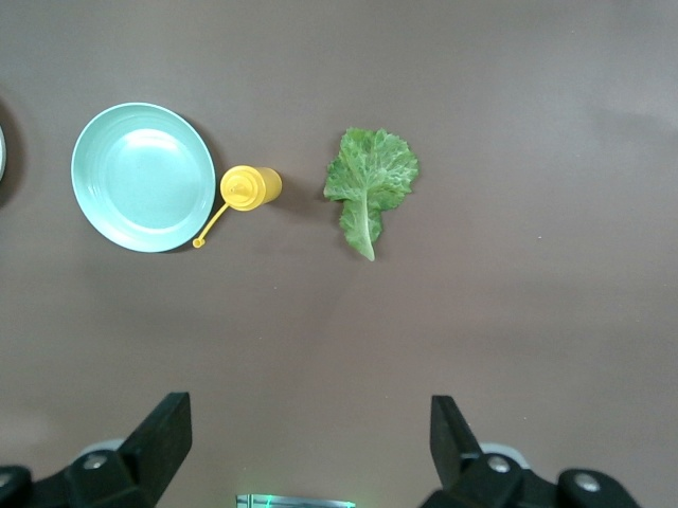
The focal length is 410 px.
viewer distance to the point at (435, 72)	53 cm
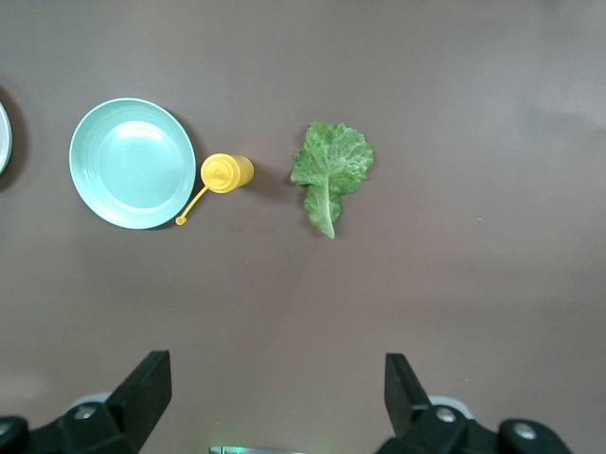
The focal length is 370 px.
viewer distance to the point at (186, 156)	57 cm
